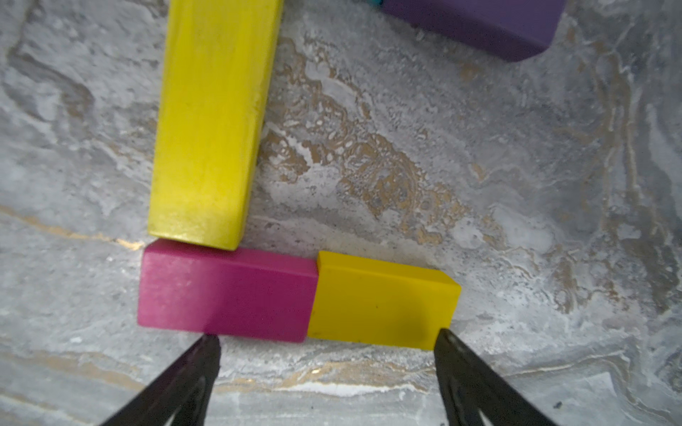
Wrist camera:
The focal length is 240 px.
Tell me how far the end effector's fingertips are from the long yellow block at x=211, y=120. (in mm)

Estimated at 88 mm.

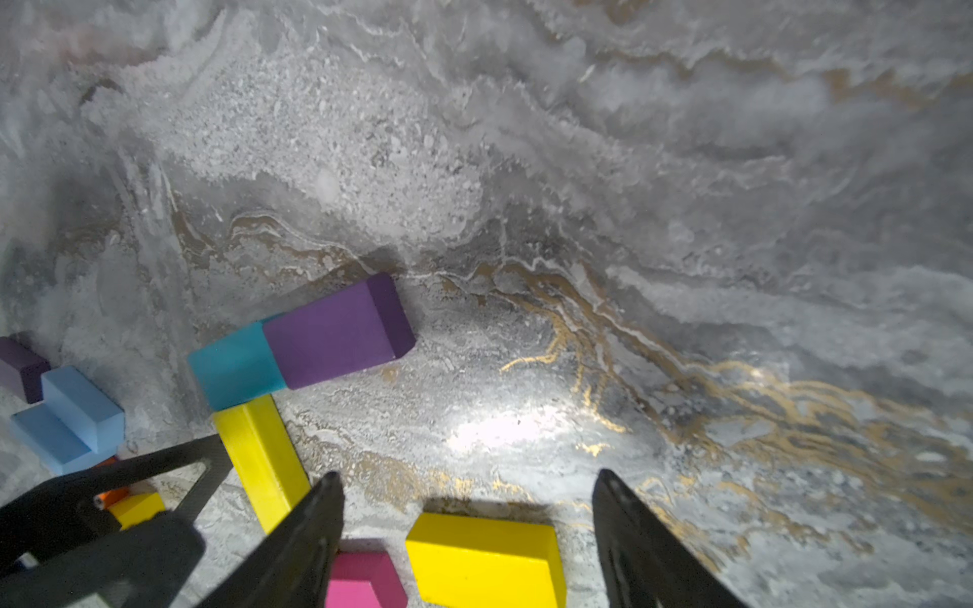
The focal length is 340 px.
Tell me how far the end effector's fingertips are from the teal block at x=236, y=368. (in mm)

Estimated at 127 mm.

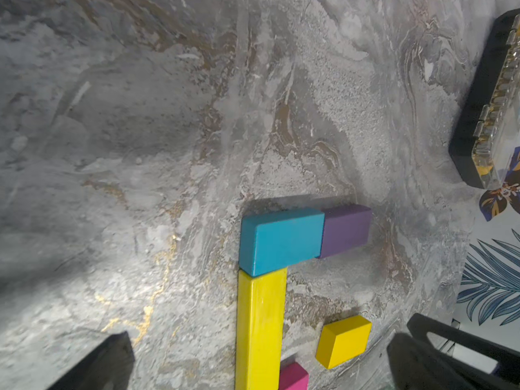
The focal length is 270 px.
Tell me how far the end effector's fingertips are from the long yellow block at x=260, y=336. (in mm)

Estimated at 81 mm.

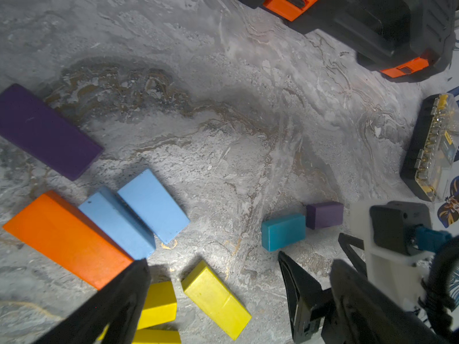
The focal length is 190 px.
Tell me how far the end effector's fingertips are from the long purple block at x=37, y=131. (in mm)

Estimated at 153 mm.

